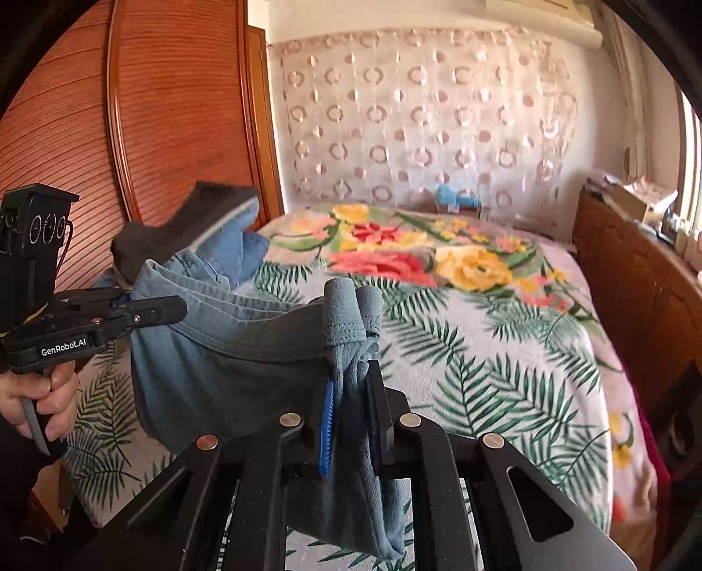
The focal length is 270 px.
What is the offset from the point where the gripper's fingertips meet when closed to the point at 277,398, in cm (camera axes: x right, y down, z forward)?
(-3.7, 1.0, 0.7)

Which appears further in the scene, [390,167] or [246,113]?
[390,167]

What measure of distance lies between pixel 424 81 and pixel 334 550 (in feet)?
7.13

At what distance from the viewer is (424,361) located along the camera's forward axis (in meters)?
0.28

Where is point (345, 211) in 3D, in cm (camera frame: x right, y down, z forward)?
(-0.5, -50.2, 140.8)

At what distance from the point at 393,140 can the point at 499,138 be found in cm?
76.5

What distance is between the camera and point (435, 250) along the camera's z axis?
1067mm

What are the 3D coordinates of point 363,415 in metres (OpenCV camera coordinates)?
(0.006, 0.039, 0.097)

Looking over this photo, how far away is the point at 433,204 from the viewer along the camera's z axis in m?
1.94

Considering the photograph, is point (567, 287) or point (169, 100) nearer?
point (169, 100)

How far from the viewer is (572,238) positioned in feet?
5.15

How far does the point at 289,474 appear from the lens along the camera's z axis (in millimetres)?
65

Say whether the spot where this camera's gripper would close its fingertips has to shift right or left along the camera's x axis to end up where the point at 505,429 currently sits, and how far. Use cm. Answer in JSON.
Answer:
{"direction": "right", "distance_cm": 14.0}

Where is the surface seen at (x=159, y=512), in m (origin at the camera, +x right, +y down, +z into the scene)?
(-0.044, 0.048, 0.042)

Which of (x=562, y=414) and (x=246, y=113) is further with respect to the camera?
(x=246, y=113)

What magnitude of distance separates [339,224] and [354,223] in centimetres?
7.2

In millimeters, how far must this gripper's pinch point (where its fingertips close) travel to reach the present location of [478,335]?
229

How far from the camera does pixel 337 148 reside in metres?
1.92

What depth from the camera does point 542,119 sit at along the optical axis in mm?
1223

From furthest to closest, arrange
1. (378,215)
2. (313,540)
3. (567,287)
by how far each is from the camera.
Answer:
(378,215), (567,287), (313,540)

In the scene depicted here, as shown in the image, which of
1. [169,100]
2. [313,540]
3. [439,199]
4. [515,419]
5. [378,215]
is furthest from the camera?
[439,199]

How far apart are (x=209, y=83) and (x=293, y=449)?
4.241 feet

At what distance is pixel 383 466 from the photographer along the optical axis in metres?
0.07

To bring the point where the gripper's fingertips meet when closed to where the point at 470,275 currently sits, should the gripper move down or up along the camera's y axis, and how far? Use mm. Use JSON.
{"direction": "up", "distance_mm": 151}

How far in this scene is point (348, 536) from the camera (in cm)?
8.9

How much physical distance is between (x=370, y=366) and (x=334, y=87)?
2210mm

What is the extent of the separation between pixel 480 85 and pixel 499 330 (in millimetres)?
1913
